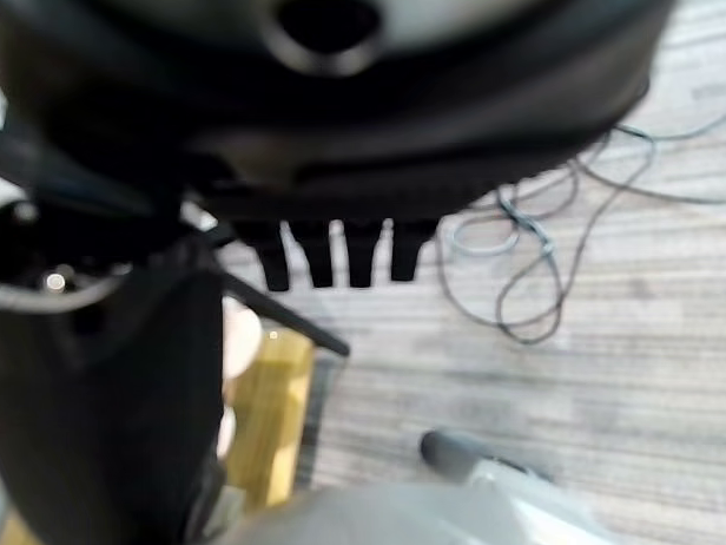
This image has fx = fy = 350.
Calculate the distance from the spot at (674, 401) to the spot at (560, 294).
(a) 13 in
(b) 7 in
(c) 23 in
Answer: (b) 7 in
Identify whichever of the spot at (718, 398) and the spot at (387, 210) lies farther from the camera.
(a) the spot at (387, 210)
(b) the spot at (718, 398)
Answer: (b) the spot at (718, 398)
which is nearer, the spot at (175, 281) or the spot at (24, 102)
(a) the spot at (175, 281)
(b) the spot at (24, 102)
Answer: (b) the spot at (24, 102)
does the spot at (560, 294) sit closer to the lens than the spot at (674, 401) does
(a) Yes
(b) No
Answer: (b) No
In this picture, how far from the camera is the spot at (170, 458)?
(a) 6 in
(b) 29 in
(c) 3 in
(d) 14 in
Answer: (c) 3 in
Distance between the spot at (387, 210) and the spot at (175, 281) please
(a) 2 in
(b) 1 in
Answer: (a) 2 in
